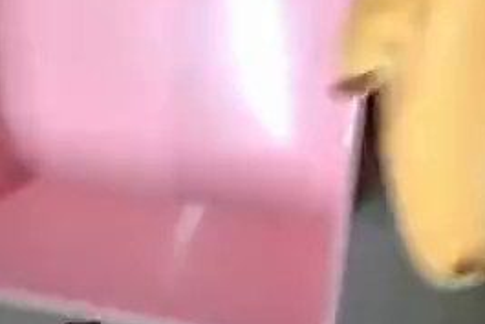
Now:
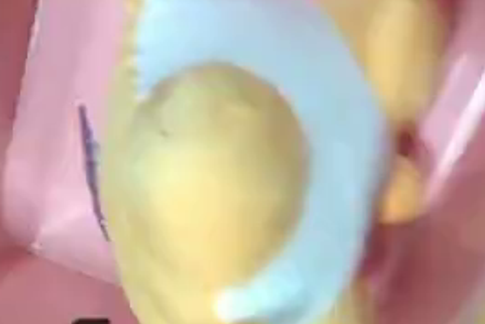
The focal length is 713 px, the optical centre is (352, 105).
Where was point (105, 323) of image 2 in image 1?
on the gripper
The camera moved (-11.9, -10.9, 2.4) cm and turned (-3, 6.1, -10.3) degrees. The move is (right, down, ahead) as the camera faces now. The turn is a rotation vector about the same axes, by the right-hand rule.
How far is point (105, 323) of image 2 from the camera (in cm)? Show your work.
Same point in image 1: it moves with the camera, so can't triangulate
Depth by eye ≈ 13.8 cm
